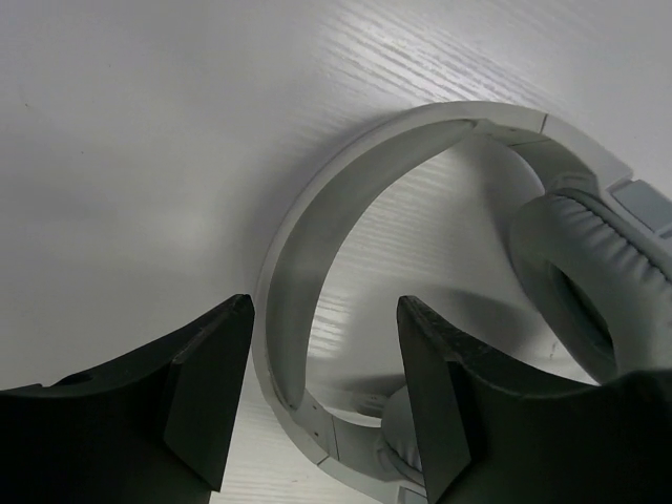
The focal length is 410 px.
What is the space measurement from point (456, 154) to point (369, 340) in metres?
0.107

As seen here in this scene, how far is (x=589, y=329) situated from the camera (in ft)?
0.655

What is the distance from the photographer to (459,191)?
208 mm

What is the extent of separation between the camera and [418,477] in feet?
0.593

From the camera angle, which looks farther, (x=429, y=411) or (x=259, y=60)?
(x=259, y=60)

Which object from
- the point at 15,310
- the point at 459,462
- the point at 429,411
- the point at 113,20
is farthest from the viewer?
the point at 15,310

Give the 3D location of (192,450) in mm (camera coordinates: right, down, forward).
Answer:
(-33, 43, 91)

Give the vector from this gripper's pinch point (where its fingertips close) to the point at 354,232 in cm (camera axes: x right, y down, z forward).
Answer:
(1.3, -2.9, 5.3)

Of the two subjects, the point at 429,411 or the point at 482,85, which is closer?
the point at 429,411

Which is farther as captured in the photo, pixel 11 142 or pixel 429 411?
pixel 11 142

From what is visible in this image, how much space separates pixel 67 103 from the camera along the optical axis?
0.523ft

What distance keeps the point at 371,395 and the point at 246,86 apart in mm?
174

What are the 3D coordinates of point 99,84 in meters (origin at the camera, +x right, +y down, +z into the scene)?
(-0.094, -0.068, 0.160)

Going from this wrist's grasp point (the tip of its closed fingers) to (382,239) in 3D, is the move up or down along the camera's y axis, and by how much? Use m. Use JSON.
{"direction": "up", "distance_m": 0.025}

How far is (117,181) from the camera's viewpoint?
172 millimetres

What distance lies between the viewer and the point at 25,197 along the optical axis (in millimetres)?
166

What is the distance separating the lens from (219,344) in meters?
0.110

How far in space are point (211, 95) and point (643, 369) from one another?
0.195m

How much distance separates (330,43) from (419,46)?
1.60 inches

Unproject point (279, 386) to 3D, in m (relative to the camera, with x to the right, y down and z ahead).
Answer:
(-0.026, 0.056, 0.179)

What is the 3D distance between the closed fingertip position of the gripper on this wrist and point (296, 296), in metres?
0.034

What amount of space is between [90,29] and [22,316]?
12.5 centimetres

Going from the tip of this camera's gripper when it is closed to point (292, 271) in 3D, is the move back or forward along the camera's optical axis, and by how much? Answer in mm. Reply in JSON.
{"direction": "forward", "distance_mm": 25}

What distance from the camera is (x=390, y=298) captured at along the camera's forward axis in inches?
8.62

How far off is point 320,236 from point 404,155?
0.048 metres

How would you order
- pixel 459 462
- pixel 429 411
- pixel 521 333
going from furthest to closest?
pixel 521 333 → pixel 429 411 → pixel 459 462

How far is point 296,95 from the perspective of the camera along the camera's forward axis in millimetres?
177
